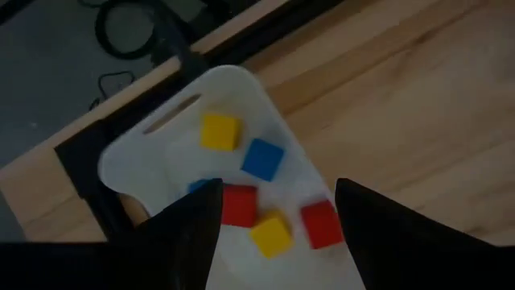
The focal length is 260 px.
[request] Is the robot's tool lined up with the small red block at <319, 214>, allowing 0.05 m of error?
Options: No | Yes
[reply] No
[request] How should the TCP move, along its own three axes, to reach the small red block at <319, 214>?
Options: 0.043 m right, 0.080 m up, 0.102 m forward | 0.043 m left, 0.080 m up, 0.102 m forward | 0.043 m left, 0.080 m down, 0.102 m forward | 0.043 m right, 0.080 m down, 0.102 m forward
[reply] 0.043 m right, 0.080 m down, 0.102 m forward
